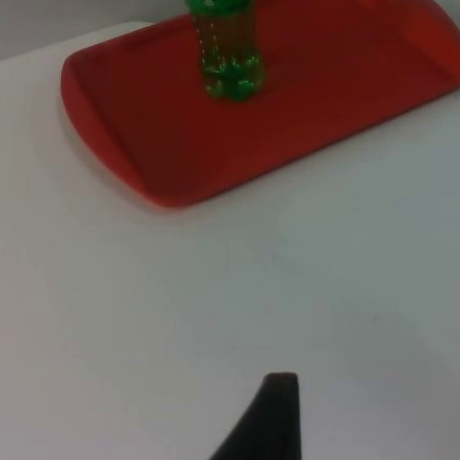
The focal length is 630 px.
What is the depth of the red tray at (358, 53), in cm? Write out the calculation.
True size ≈ 37.6 cm
Edges: (87, 144), (448, 18)
Size in the image = √((448 - 87)² + (144 - 18)²) = 382 px
Distance = focal length × true size / size in the image = 630 × 37.6 / 382 = 62.0 cm
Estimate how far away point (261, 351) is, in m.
0.440
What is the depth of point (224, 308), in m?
0.464
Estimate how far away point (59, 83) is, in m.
0.643
